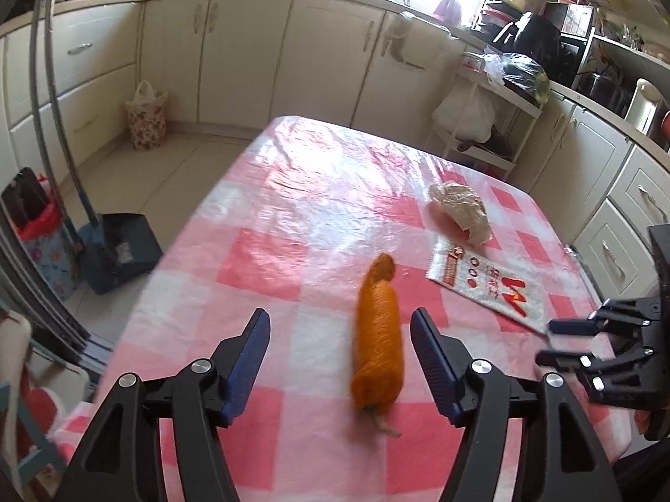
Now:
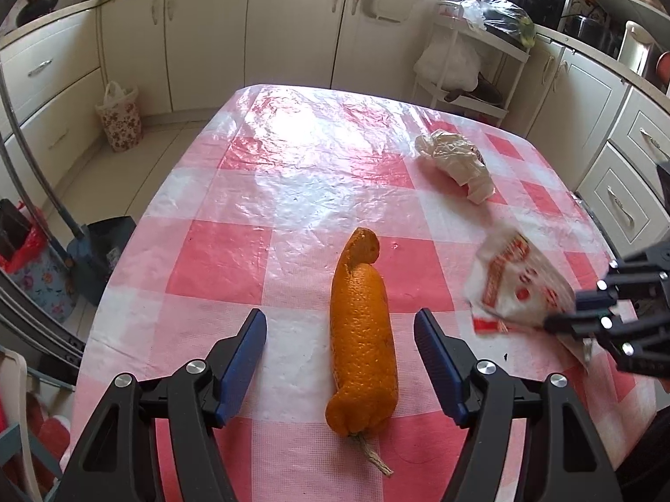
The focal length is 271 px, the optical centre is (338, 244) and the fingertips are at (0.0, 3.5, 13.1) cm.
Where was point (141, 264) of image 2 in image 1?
[192, 255]
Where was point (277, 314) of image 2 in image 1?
[310, 310]
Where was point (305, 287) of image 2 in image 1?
[333, 293]
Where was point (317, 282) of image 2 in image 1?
[343, 291]
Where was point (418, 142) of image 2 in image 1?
[431, 190]
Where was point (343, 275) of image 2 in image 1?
[368, 286]
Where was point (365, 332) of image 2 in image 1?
[384, 327]
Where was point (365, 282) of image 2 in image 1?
[385, 292]
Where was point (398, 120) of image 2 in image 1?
[415, 167]
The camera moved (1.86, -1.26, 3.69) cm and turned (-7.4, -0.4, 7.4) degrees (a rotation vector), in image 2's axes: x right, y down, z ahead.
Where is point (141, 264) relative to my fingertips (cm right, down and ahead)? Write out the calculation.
Match in image 1: (192, 255)
Lens distortion: too large to triangulate
Depth ≈ 12.8 cm
Right of the camera ≈ -11.6 cm
Down from the camera ≈ 1.2 cm
From the fingertips = (right, down, depth) - fingertips = (-11.6, 1.2, 12.8) - (0.0, 3.5, 13.1) = (-11.6, -2.3, -0.3) cm
Between the fingers? no
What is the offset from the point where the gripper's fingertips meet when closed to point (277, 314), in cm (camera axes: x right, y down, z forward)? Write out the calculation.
Match in image 1: (310, 310)
Lens distortion: small
Corrected for the turn = (310, 310) rotated by (7.4, 0.4, -7.4) degrees = (319, 277)
Shift in x = 319 - 277 = 42 px
Pixels from centre = 319 - 338 = -19 px
Depth = (focal length · move right - pixels from centre · move ahead) / shift = (271 · 1.86 - (-19) · 3.69) / 42 = (504.06 - (-70.11)) / 42 = 574.17 / 42 = 13.7 cm
Right of the camera ≈ -3.2 cm
Down from the camera ≈ 3.7 cm
From the fingertips = (right, down, depth) - fingertips = (-3.2, 3.7, 13.7) - (0.0, 3.5, 13.1) = (-3.2, 0.2, 0.6) cm
Between the fingers? maybe
